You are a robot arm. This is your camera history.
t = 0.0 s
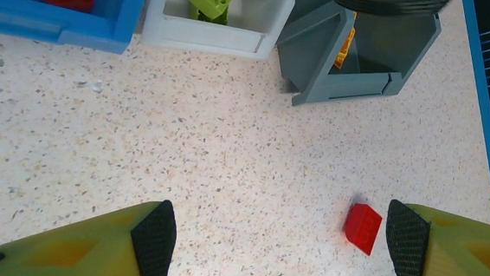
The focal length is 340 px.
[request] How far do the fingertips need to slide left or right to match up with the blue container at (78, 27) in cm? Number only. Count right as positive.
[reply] -13.7
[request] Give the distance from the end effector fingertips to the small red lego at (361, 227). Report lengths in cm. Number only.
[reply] 32.4
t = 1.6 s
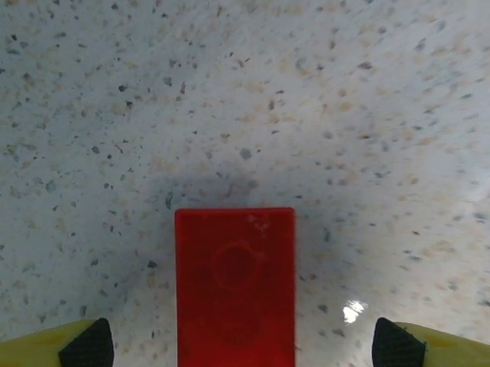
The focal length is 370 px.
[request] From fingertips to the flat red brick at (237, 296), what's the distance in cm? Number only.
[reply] 1.1
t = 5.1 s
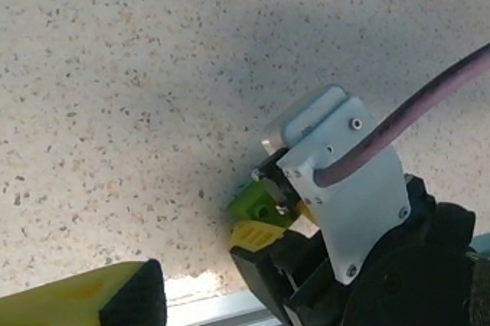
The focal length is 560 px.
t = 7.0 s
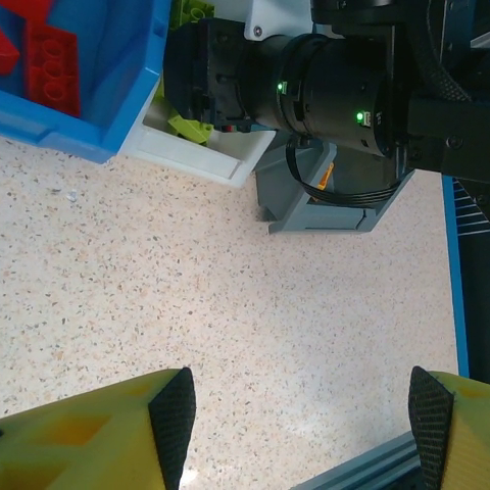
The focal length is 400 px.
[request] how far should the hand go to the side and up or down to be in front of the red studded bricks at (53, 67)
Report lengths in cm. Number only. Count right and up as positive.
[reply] [-18.1, +5.8]
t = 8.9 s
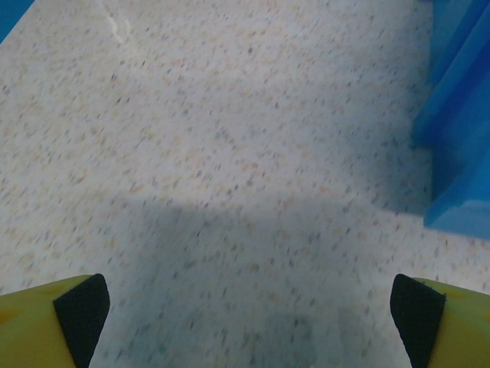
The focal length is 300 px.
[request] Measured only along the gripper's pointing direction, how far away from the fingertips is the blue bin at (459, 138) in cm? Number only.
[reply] 5.8
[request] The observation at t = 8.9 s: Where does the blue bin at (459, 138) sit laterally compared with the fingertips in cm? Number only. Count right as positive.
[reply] +9.2
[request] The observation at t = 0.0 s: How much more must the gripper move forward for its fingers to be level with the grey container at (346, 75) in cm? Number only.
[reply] 26.0
